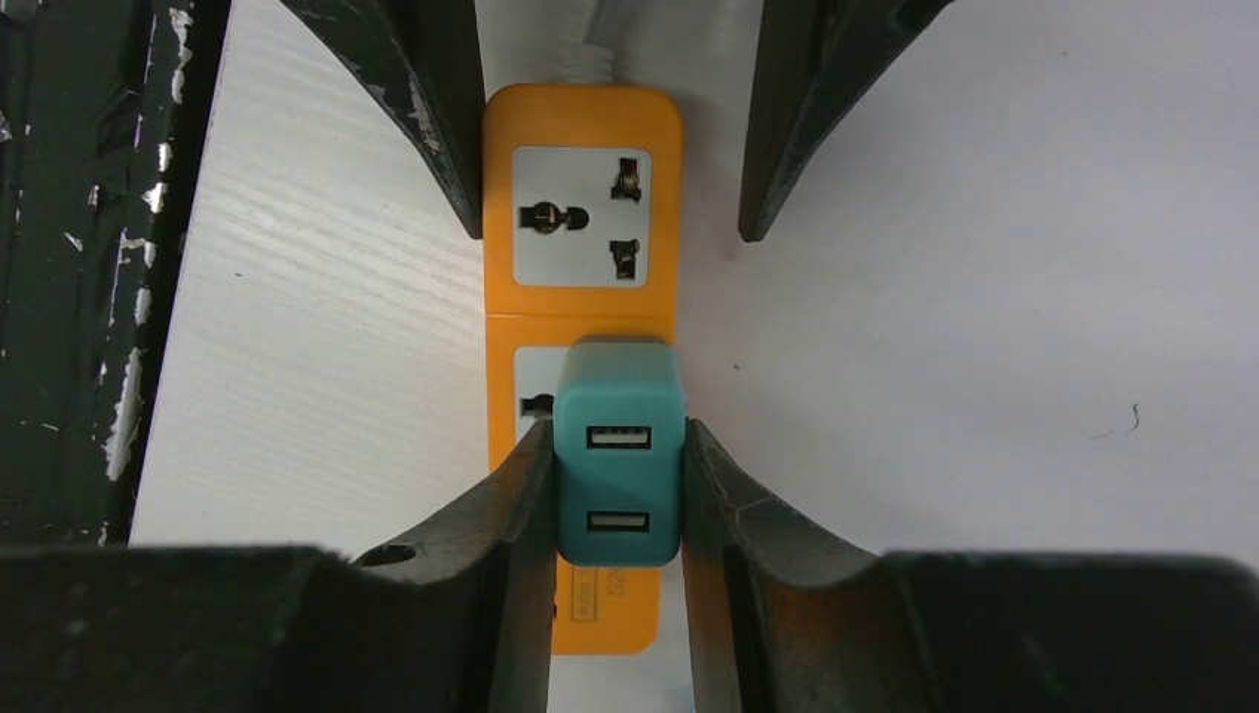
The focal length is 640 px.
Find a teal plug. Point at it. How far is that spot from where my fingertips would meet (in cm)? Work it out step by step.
Where the fingertips would meet: at (619, 431), depth ≈ 15.0 cm
Teal plug: at (618, 416), depth ≈ 12.4 cm
Ahead = object depth − fingertip depth = 12.4 − 15.0 = -2.6 cm
Right of the fingertips ≈ 0.0 cm
Down from the fingertips ≈ -0.6 cm
Distance = √(ahead² + right² + down²) = √((-2.6)² + 0.0² + (-0.6)²) = 2.7 cm
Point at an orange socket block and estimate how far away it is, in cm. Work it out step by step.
Pixel: (539, 115)
Opposite edges: (484, 277), (677, 275)
Apparent size = √((677 − 484)² + (277 − 275)²) = 193 px
True size ≈ 4.8 cm
Depth = focal length × true size / apparent size = 640 × 4.8 / 193 = 15.9 cm
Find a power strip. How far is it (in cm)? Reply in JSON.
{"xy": [584, 141], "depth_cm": 15.2}
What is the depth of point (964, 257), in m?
0.20
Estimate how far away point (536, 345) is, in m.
0.16
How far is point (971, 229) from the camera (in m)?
0.20
